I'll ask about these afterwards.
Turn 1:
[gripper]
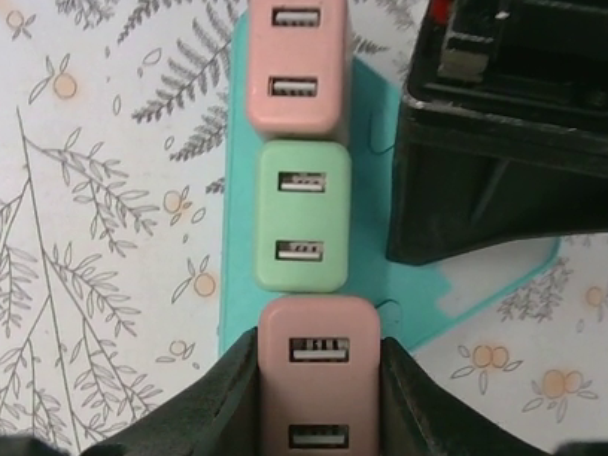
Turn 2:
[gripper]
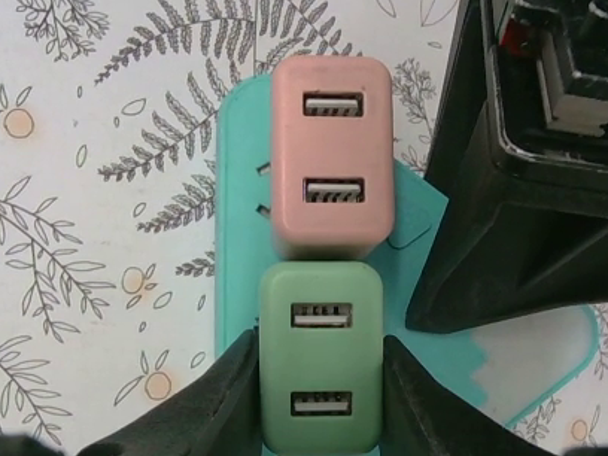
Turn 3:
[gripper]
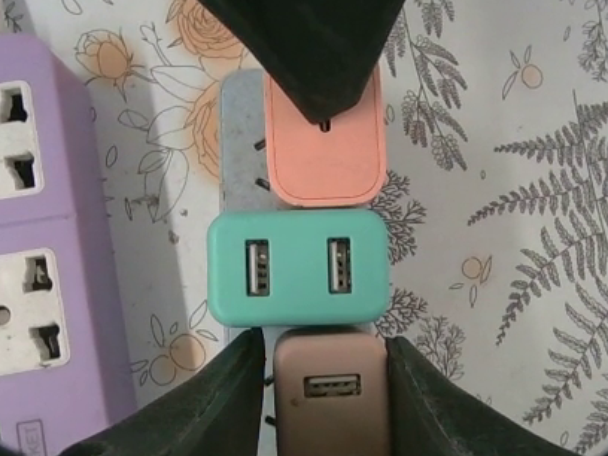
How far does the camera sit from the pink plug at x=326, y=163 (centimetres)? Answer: From the lens, the pink plug at x=326, y=163 is about 13.5 cm away.
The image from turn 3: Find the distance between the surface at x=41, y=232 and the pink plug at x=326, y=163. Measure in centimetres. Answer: The surface at x=41, y=232 and the pink plug at x=326, y=163 are 8.9 cm apart.
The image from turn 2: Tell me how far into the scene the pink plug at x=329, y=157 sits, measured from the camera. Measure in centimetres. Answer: The estimated depth of the pink plug at x=329, y=157 from the camera is 12.1 cm.
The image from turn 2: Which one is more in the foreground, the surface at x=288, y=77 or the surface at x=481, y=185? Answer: Out of the surface at x=288, y=77 and the surface at x=481, y=185, closest to the camera is the surface at x=481, y=185.
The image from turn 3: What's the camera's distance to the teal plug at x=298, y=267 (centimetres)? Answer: From where the picture was taken, the teal plug at x=298, y=267 is about 12.8 cm away.
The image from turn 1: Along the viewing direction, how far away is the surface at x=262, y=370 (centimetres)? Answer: The range from the camera to the surface at x=262, y=370 is 12.3 cm.
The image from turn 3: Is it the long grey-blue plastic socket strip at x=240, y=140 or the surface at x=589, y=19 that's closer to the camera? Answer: The nearer to the camera, of the long grey-blue plastic socket strip at x=240, y=140 and the surface at x=589, y=19, is the long grey-blue plastic socket strip at x=240, y=140.
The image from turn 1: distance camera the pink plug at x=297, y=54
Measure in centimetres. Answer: From where the picture was taken, the pink plug at x=297, y=54 is about 15.3 cm away.
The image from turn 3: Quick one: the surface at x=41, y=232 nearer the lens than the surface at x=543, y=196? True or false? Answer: True
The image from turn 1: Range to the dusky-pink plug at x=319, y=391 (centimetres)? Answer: The distance between the lens and the dusky-pink plug at x=319, y=391 is 12.0 cm.
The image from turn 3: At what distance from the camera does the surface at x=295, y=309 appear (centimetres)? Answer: Along the camera's viewing axis, the surface at x=295, y=309 is 12.7 cm out.
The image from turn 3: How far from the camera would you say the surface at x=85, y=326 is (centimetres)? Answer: The range from the camera to the surface at x=85, y=326 is 16.7 cm.
